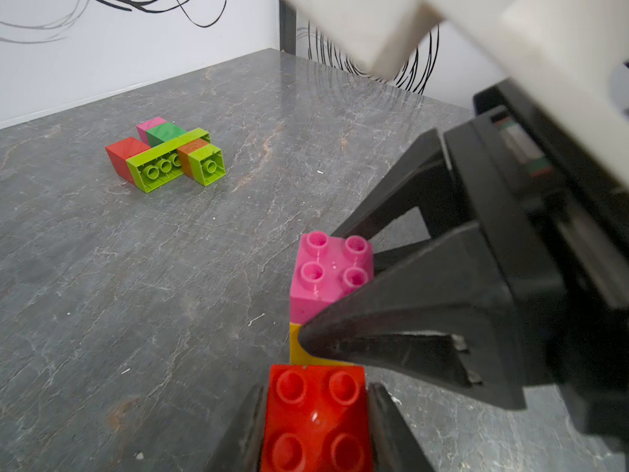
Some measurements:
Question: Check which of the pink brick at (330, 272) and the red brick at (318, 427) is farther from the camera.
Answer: Farther: the pink brick

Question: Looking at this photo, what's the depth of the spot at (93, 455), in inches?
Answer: The spot at (93, 455) sits about 6.4 in away.

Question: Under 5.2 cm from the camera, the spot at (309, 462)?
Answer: no

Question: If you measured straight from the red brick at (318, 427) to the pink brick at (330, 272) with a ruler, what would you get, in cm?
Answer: About 4.9 cm apart.

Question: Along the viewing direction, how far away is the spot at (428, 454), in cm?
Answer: I'd say 17.0 cm.

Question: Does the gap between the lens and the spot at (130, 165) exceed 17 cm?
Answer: yes

